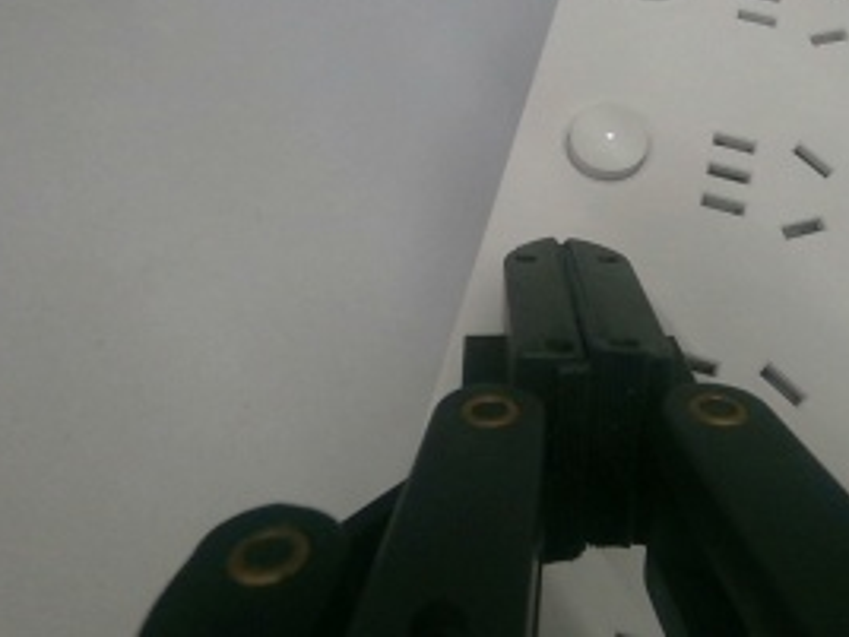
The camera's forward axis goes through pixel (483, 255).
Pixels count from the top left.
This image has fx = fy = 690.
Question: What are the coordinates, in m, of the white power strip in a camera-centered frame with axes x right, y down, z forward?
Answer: (0.039, -0.018, 0.124)

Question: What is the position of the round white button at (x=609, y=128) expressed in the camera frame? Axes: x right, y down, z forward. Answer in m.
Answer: (0.023, -0.023, 0.125)

